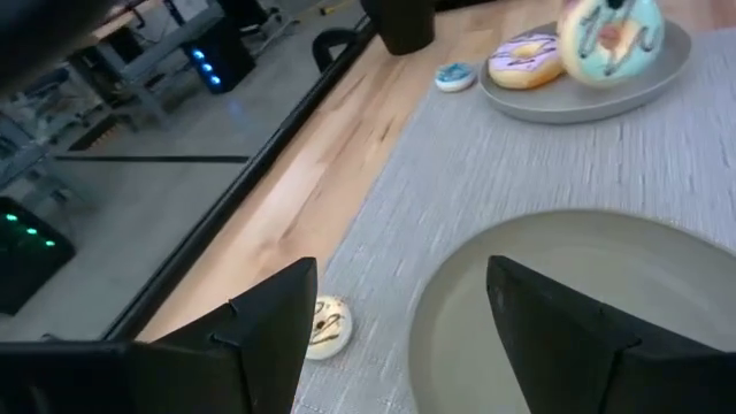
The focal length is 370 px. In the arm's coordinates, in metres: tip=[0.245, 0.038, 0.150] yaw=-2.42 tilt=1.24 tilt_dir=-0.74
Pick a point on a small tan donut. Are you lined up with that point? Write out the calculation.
Small tan donut: pixel (327, 326)
Spot straight below the gripper: below the image
Error right in the image ~ -0.087 m
Error up in the image ~ 0.084 m
Image right, in the arm's axes = (cos(yaw), sin(yaw)) = (cos(-2.42), sin(-2.42)) = (-0.751, -0.661)
Image up, in the arm's axes = (-sin(yaw), cos(yaw)) = (0.661, -0.751)
Move = error right * image right + error up * image up = -0.087 * (-0.751, -0.661) + 0.084 * (0.661, -0.751) = (0.121, -0.006) m
Goal = tip + move = (0.245, 0.038) + (0.121, -0.006) = (0.366, 0.032) m
Length of the move = sqrt(0.121**2 + (-0.006)**2) = 0.121 m
Lined up (within 0.02 m)? 0.121 >= 0.02, so no
